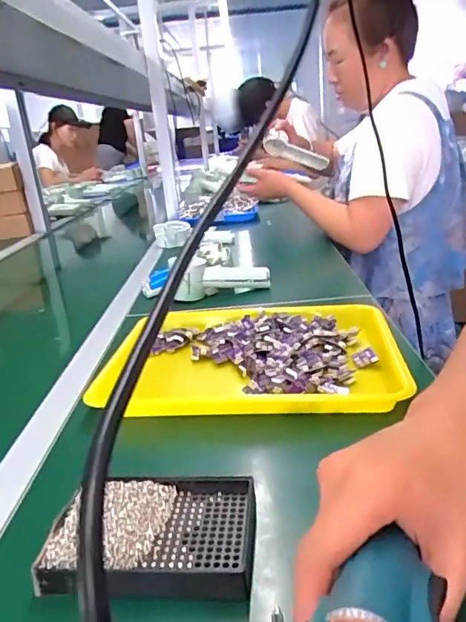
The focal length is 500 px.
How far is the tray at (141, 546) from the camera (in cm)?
35.2
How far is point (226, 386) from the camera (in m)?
0.591
